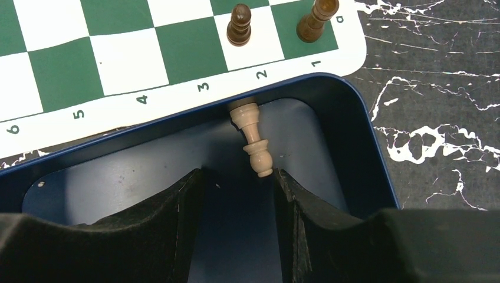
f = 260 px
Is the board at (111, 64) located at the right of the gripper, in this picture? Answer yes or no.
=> no
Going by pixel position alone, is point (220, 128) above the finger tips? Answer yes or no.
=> Yes.
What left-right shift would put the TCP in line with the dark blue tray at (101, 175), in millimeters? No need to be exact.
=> About 79 mm left.
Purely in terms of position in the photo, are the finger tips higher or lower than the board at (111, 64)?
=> The finger tips are lower in the photo.
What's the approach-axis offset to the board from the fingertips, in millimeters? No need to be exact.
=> 52 mm more.
